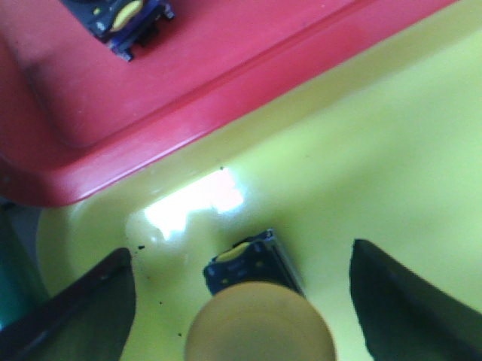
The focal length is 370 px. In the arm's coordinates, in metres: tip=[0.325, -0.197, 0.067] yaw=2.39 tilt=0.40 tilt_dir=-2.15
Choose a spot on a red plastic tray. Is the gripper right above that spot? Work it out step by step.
Red plastic tray: at (87, 116)
Spot straight below the gripper: (248, 273)
Error right in the image ≈ -0.075 m
Error up in the image ≈ 0.061 m
Image right, in the arm's axes = (cos(yaw), sin(yaw)) = (cos(2.39), sin(2.39)) = (-0.731, 0.683)
Image up, in the arm's axes = (-sin(yaw), cos(yaw)) = (-0.683, -0.731)
Move = error right × image right + error up × image up = -0.075 × (-0.731, 0.683) + 0.061 × (-0.683, -0.731) = (0.013, -0.096) m
Goal = tip + move = (0.325, -0.197) + (0.013, -0.096) = (0.338, -0.293) m
Length of the move = √(0.013² + (-0.096)²) = 0.097 m
Lined up (within 0.02 m)? 0.097 ≥ 0.02, so no
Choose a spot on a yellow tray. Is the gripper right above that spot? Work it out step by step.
Yellow tray: at (367, 152)
Spot straight below the gripper: (248, 273)
Error right in the image ≈ 0.051 m
Error up in the image ≈ 0.041 m
Image right, in the arm's axes = (cos(yaw), sin(yaw)) = (cos(2.39), sin(2.39)) = (-0.731, 0.683)
Image up, in the arm's axes = (-sin(yaw), cos(yaw)) = (-0.683, -0.731)
Move = error right × image right + error up × image up = 0.051 × (-0.731, 0.683) + 0.041 × (-0.683, -0.731) = (-0.065, 0.005) m
Goal = tip + move = (0.325, -0.197) + (-0.065, 0.005) = (0.260, -0.192) m
Length of the move = √((-0.065)² + 0.005²) = 0.065 m
Lined up (within 0.02 m)? 0.065 ≥ 0.02, so no
